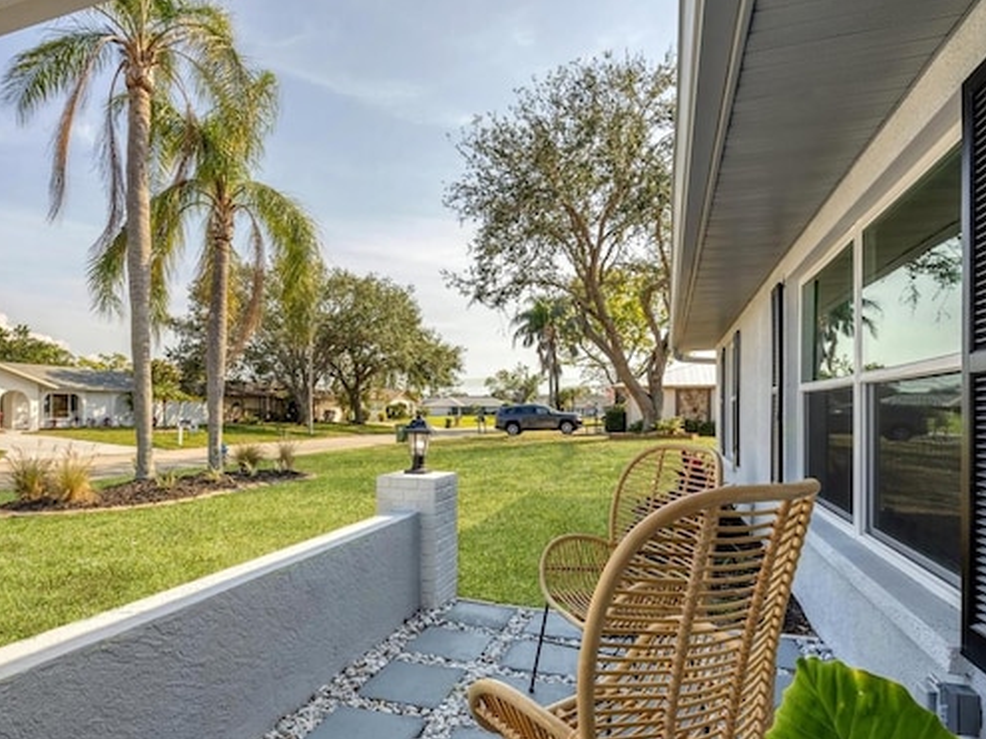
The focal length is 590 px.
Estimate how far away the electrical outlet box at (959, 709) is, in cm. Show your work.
Endpoints: (960, 682), (960, 736)
Real span ≈ 14.6 cm
Span in the image = 736 − 682 = 54 px
Depth = focal length × real span / span in the image = 590 × 14.6 / 54 = 159.5 cm
